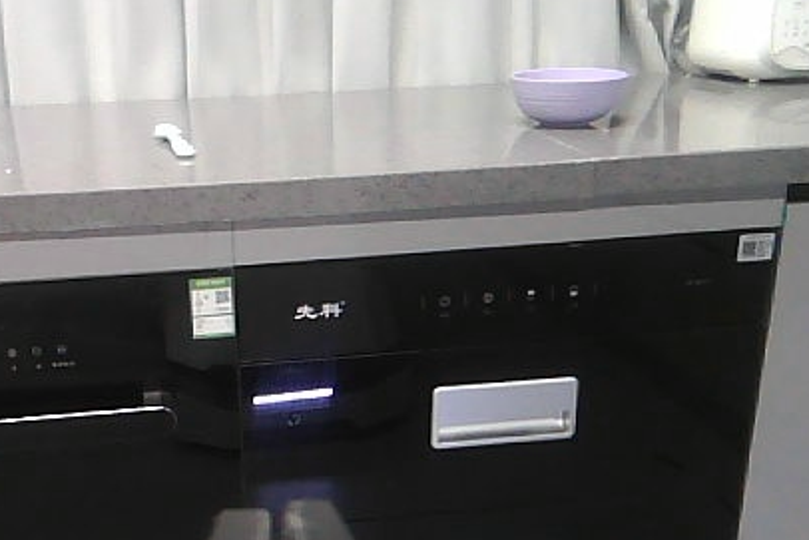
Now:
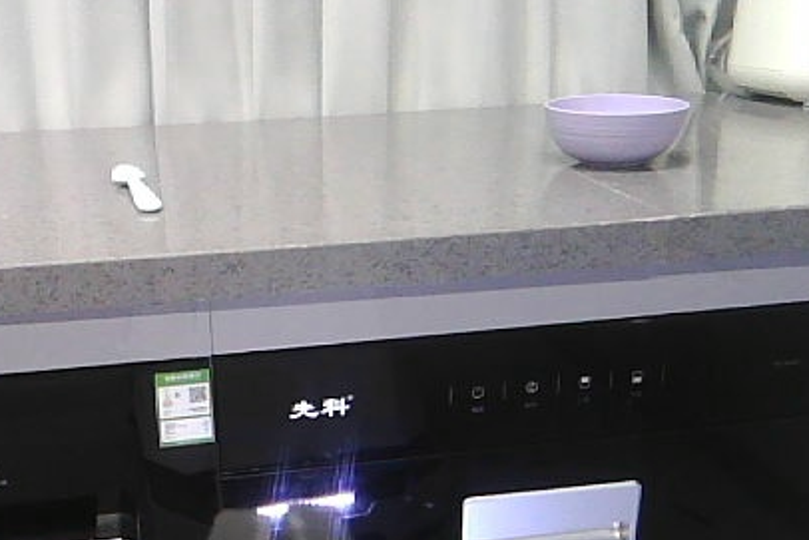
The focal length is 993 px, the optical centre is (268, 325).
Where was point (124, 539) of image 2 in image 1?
[165, 407]
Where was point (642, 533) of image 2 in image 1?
[580, 421]
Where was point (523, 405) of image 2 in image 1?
[481, 312]
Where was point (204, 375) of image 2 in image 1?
[228, 281]
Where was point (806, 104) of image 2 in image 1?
[750, 81]
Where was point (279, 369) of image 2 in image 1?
[287, 278]
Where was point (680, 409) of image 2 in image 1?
[609, 318]
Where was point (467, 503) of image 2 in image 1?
[436, 391]
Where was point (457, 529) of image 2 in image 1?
[428, 413]
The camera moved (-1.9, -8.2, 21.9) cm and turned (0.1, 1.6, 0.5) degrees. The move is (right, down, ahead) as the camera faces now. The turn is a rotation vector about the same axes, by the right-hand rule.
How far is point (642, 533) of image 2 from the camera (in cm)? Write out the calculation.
Same point in image 1: (580, 421)
Lens distortion: small
Without the rotation = (580, 421) rotated by (-0.1, -1.6, -0.5) degrees = (551, 419)
Shift in y = 419 - 533 = -114 px
Pixels from centre = 419 - 325 = 94 px
Depth = (focal length × move down - pixels from centre × move ahead) / shift = (993 × (-8.2) - 94 × 21.9) / (-114) = (-8142.6 - 2058.6) / (-114) = -10201.2 / (-114) = 89.5 cm
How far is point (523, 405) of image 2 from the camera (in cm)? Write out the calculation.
Same point in image 1: (481, 312)
Lens distortion: small
Without the rotation = (481, 312) rotated by (-0.1, -1.6, -0.5) degrees = (452, 312)
Shift in y = 312 - 405 = -93 px
Pixels from centre = 312 - 325 = -13 px
Depth = (focal length × move down - pixels from centre × move ahead) / shift = (993 × (-8.2) - (-13) × 21.9) / (-93) = (-8142.6 - (-284.7)) / (-93) = -7857.9 / (-93) = 84.5 cm
